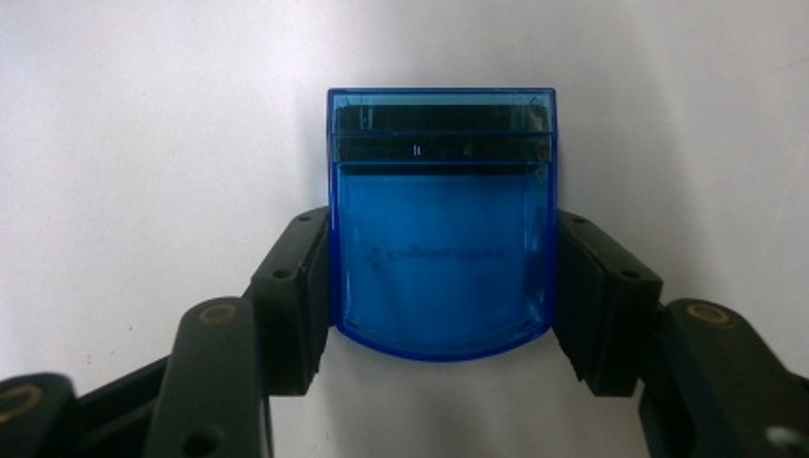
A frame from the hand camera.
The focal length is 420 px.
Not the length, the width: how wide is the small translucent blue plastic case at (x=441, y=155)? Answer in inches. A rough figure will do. Approximately 2in
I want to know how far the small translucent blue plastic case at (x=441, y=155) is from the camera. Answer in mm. Approximately 82mm
